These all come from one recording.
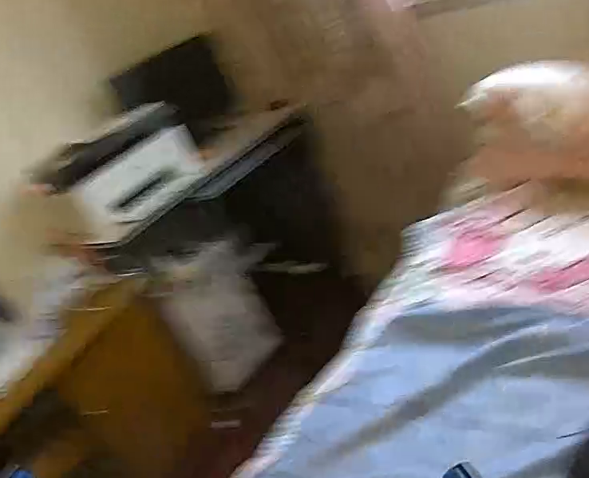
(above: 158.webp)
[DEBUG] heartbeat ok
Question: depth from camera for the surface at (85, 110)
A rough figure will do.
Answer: 5 ft

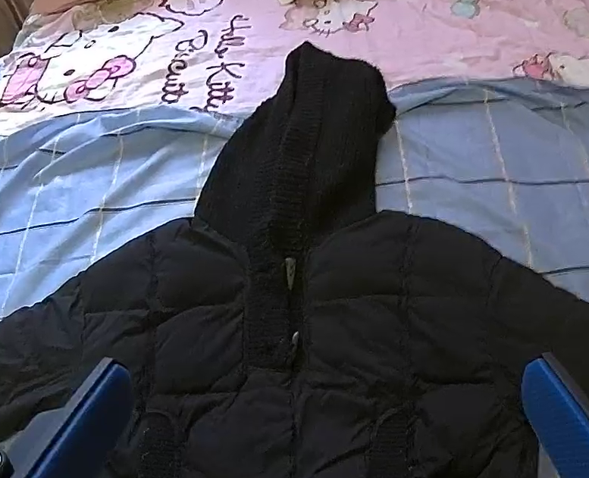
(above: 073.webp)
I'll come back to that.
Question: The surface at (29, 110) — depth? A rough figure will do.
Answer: 3 ft

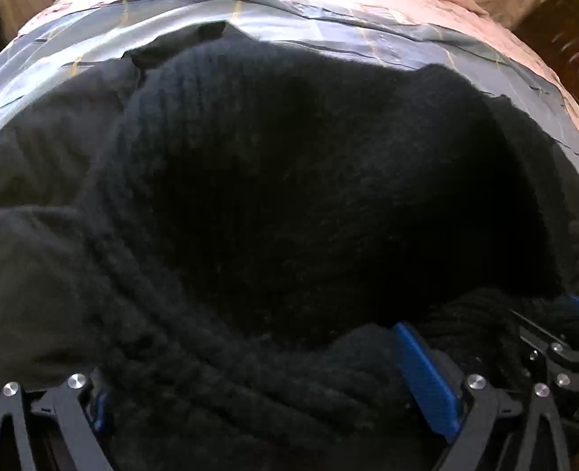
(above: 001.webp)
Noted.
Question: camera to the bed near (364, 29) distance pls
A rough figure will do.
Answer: 1 ft

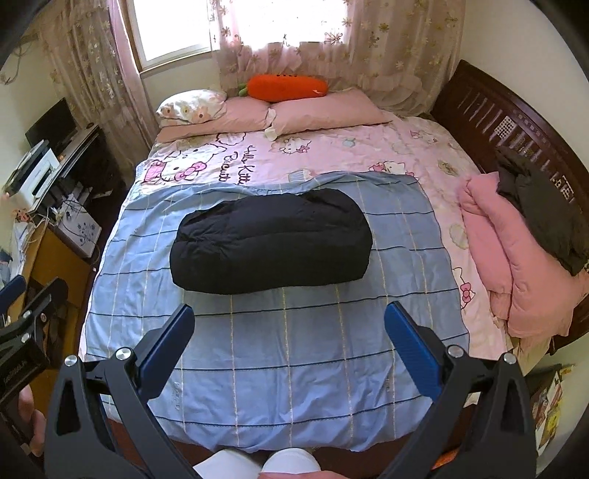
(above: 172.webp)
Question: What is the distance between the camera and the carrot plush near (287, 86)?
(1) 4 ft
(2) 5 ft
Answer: 1

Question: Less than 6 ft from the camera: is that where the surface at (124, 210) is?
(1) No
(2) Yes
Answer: 2

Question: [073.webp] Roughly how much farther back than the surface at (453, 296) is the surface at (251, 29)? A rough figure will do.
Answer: 1 ft

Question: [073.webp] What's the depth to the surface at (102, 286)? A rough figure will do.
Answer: 2 ft

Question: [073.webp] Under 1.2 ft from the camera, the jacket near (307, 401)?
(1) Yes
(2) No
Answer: 2

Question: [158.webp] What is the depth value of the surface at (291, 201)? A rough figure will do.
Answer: 6 ft

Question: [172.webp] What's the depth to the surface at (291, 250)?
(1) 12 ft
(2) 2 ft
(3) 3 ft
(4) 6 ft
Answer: 2

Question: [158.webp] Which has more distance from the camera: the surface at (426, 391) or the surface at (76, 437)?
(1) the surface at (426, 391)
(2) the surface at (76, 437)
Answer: 2

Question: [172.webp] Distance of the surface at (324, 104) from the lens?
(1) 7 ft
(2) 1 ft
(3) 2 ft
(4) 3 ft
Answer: 4

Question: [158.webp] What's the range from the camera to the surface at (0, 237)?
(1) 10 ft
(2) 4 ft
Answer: 2

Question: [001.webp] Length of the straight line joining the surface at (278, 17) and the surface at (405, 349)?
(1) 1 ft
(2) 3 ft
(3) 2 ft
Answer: 1

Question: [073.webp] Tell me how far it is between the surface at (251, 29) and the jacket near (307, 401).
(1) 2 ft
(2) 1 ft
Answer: 1

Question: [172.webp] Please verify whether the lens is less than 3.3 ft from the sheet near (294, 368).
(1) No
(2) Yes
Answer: 2

